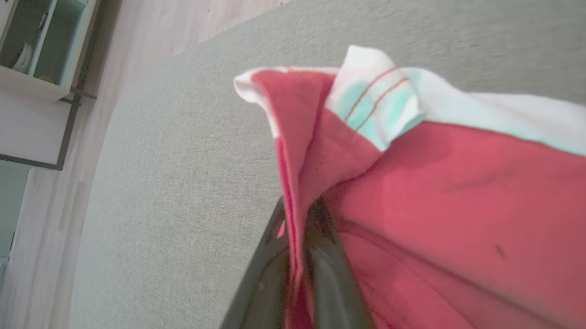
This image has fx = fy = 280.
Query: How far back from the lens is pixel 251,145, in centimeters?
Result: 22.7 cm.
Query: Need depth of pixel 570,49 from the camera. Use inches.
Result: 4.4 in.
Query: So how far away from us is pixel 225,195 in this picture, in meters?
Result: 0.233 m.
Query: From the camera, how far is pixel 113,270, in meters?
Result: 0.362 m.
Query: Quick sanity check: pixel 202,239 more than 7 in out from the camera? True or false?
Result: True.
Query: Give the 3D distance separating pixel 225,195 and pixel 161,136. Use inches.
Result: 6.5 in.
